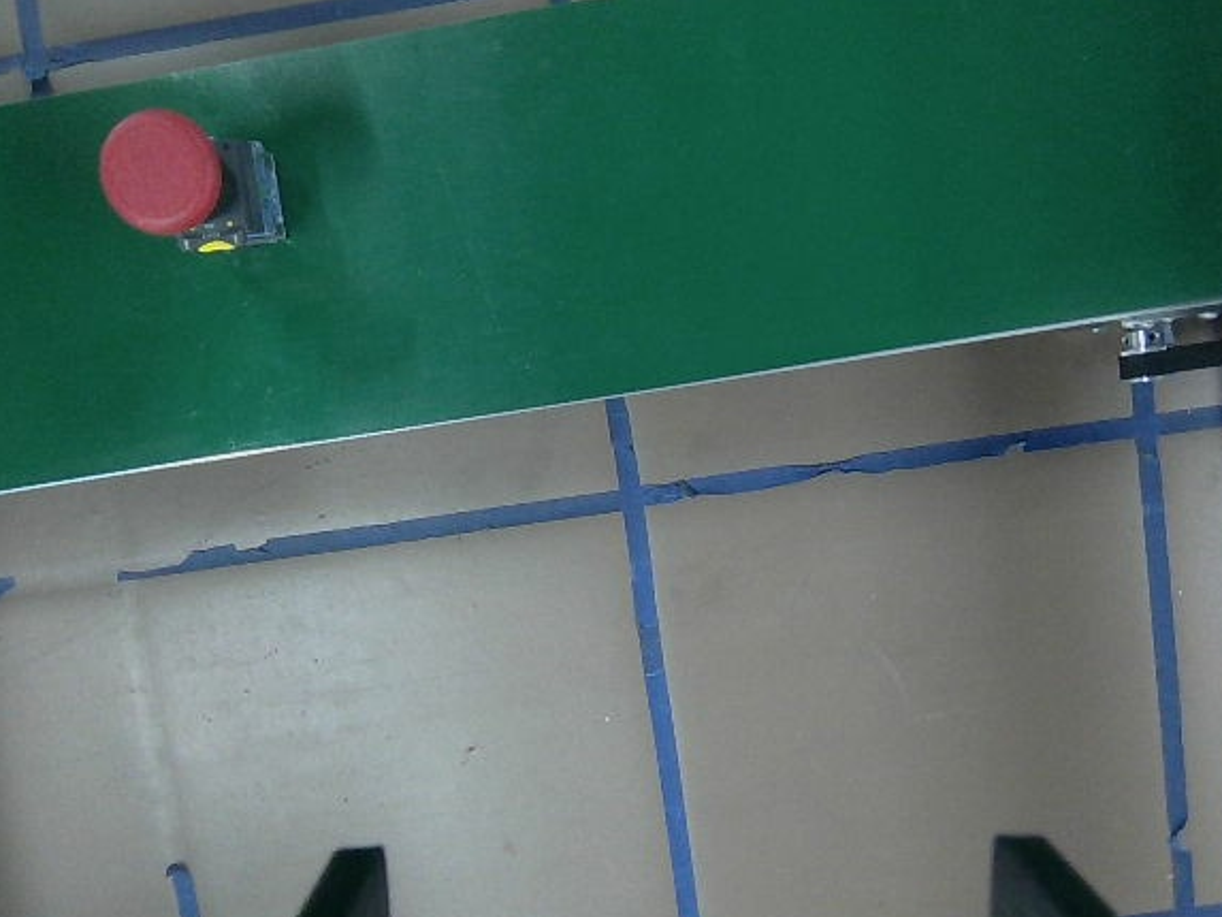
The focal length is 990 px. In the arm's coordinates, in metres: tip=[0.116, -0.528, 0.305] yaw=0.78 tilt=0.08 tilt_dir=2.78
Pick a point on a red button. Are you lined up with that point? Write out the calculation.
Red button: pixel (158, 163)
Where the gripper would land: (660, 603)
Offset right in the image ≈ -0.171 m
Offset up in the image ≈ 0.173 m
Image right, in the arm's axes = (cos(yaw), sin(yaw)) = (cos(0.78), sin(0.78)) = (0.711, 0.703)
Image up, in the arm's axes = (-sin(yaw), cos(yaw)) = (-0.703, 0.711)
Move = offset right * image right + offset up * image up = -0.171 * (0.711, 0.703) + 0.173 * (-0.703, 0.711) = (-0.243, 0.003) m
Target = tip + move = (0.116, -0.528) + (-0.243, 0.003) = (-0.127, -0.525) m
Length of the move = sqrt((-0.243)^2 + 0.003^2) = 0.243 m
Lined up (within 0.02 m)? 0.243 >= 0.02, so no
